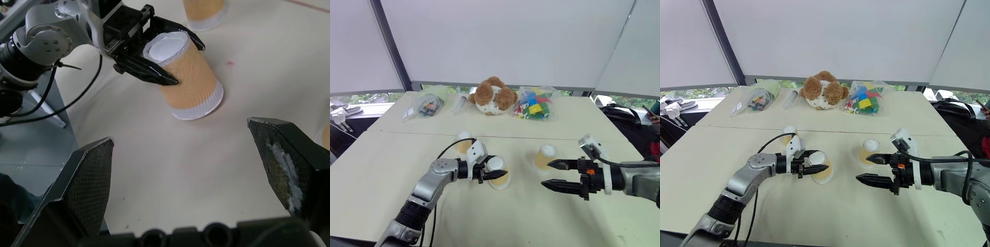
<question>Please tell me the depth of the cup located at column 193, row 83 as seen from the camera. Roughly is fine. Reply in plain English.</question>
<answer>I'd estimate 23 cm.</answer>
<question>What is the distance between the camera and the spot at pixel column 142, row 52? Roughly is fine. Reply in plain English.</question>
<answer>25 cm from the camera.</answer>
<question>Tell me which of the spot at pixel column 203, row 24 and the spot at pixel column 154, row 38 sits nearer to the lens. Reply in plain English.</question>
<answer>The spot at pixel column 154, row 38 is closer to the camera.</answer>
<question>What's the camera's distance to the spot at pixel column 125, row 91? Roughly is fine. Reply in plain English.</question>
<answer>That's 35 cm.</answer>
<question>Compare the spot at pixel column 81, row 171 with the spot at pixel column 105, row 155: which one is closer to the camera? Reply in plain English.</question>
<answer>Should be the spot at pixel column 81, row 171.</answer>
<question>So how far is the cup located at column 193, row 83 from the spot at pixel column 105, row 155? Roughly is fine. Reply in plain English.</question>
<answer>roughly 17 cm</answer>
